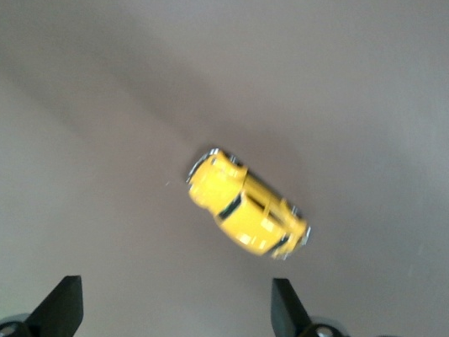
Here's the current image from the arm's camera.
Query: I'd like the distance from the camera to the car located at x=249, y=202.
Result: ~25.1 cm.
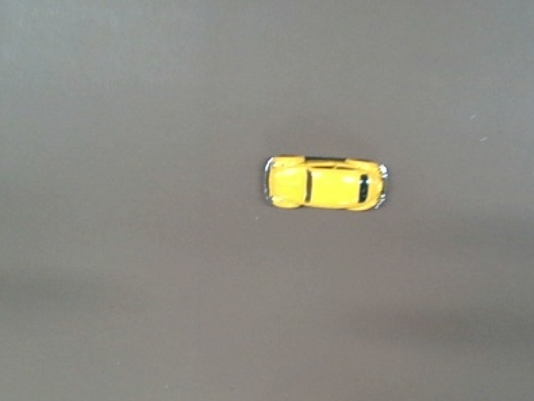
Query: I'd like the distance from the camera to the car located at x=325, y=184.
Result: ~46.4 cm.
